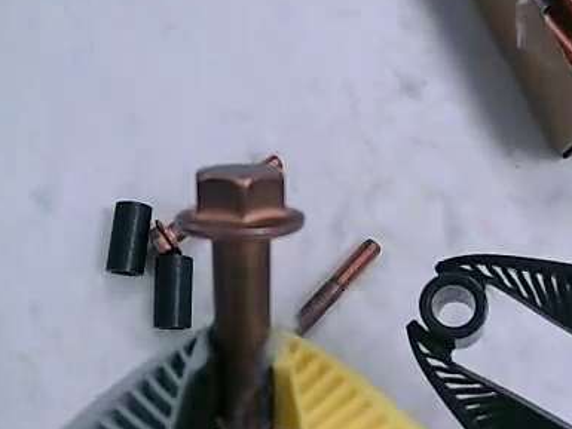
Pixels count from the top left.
Operator: Is the spot at pixel x=277, y=91 at less than 57 cm from the camera? (yes/no)
Robot: yes
Operator: In this picture, how far from the camera is the spot at pixel x=419, y=28?
Robot: Depth: 33 cm.
Operator: Tell me the distance from the camera to the spot at pixel x=82, y=165.
Robot: Somewhere near 32 cm.
Operator: What depth would a depth sensor at the camera report for the spot at pixel x=430, y=70?
Robot: Close to 33 cm.
Operator: For this image, determine the depth of the spot at pixel x=210, y=296.
Robot: That's 31 cm.
Operator: Depth of the spot at pixel x=260, y=49 from the viewer?
Robot: Looks like 33 cm.
Operator: Depth of the spot at pixel x=128, y=220 from the viewer?
Robot: 30 cm or so.
